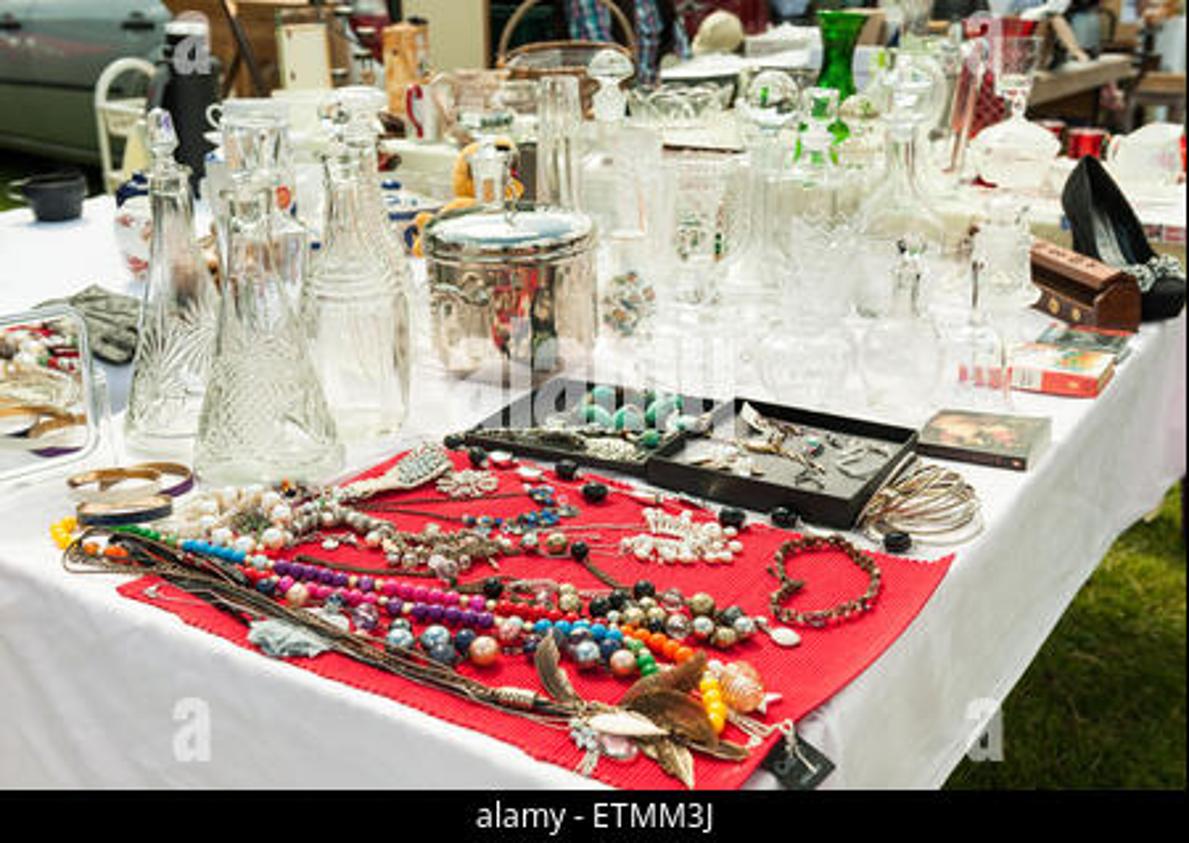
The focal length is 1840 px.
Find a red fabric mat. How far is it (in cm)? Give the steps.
Pixel: (722, 582)
Edges: (120, 590), (904, 622)
Size in pixels = √((904 - 120)² + (622 - 590)²) = 785 px
Real size ≈ 48.1 cm
Depth = focal length × real size / size in pixels = 1840 × 48.1 / 785 = 112.7 cm
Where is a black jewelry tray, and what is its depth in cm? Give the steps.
Pixel: (783, 469)
Edges: (648, 469), (902, 463)
Size in pixels = √((902 - 648)² + (469 - 463)²) = 254 px
Real size ≈ 17.7 cm
Depth = focal length × real size / size in pixels = 1840 × 17.7 / 254 = 128.2 cm
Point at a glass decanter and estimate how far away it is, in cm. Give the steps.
Pixel: (170, 310)
Edges: (167, 112), (167, 450)
Size in pixels = 450 - 112 = 338 px
Real size ≈ 25.5 cm
Depth = focal length × real size / size in pixels = 1840 × 25.5 / 338 = 138.8 cm
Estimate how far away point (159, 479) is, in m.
1.30
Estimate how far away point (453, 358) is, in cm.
152.4
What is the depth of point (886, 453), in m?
1.34
